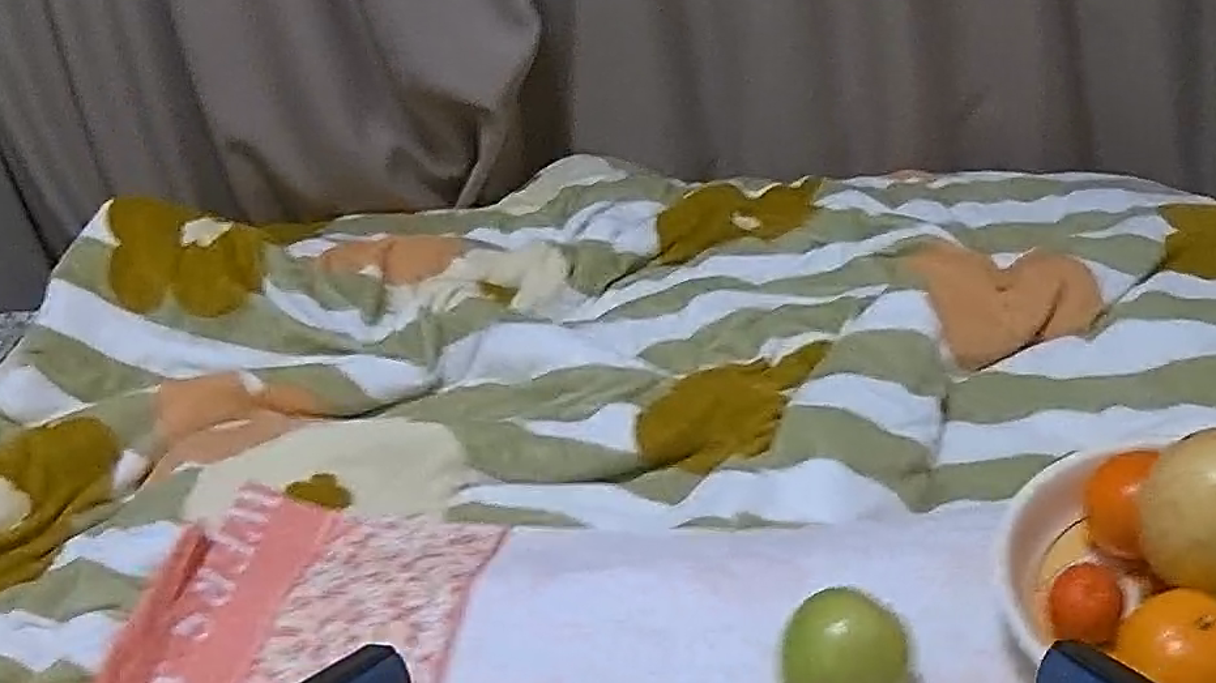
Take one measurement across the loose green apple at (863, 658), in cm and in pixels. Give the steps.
Physical size ≈ 5.4 cm
Edges: (778, 673), (910, 650)
Size in the image = √((910 - 778)² + (673 - 650)²) = 134 px
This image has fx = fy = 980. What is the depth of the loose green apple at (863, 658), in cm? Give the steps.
Distance = focal length · physical size / size in the image = 980 · 5.4 / 134 = 39.5 cm
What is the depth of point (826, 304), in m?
1.05
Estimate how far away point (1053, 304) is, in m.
1.00
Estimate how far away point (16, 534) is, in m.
0.85
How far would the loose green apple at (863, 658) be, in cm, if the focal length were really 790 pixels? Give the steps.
Distance = focal length · physical size / size in the image = 790 · 5.4 / 134 = 31.8 cm
